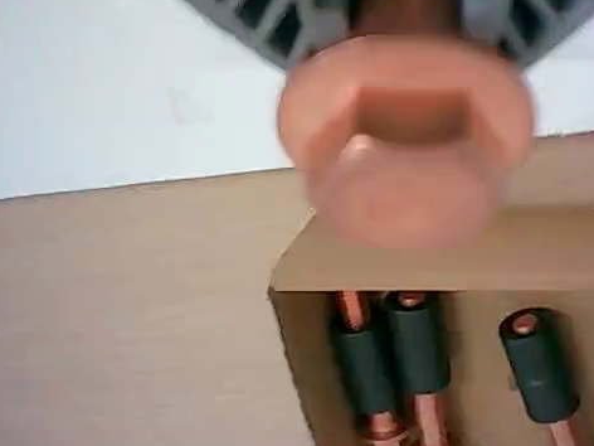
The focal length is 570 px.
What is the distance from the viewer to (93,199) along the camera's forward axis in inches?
10.14

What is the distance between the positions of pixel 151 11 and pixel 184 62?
0.023m

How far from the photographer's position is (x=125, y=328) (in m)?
0.272

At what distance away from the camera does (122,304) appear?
0.884 ft

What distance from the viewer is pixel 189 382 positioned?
27.6 centimetres

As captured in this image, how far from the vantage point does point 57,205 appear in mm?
260

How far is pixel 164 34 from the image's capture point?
0.747ft

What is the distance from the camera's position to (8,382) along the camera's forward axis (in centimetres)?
26.3

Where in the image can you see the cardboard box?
(419, 258)

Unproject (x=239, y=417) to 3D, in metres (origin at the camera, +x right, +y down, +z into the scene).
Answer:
(-0.028, 0.093, 0.276)

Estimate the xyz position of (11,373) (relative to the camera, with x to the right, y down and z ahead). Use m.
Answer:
(-0.135, 0.072, 0.265)

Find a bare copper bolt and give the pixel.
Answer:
[407, 146]

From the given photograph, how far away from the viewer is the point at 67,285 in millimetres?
269

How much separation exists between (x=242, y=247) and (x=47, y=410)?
0.122 meters

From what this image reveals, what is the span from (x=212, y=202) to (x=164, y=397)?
0.101 meters

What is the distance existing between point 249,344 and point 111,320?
0.223ft
